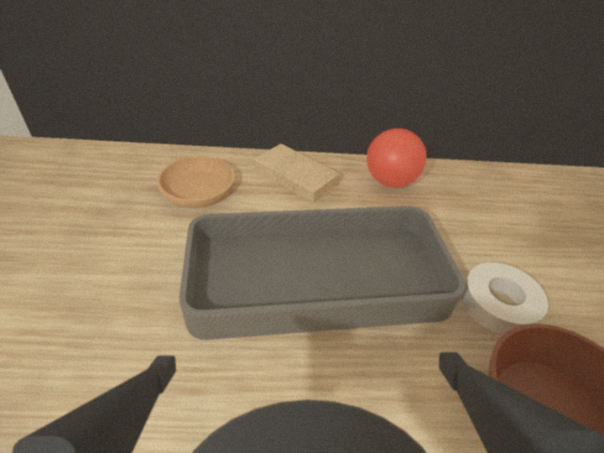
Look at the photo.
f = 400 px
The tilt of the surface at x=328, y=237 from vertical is 88 degrees.
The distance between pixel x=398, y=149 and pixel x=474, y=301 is 18 cm.
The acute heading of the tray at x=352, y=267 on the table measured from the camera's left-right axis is 7 degrees.
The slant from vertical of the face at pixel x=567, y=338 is 13 degrees.
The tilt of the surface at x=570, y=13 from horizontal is 90 degrees.
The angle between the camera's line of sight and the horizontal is 43 degrees.
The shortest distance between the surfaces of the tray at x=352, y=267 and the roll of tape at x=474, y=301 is 1 cm.
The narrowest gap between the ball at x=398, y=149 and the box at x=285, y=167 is 3 cm.
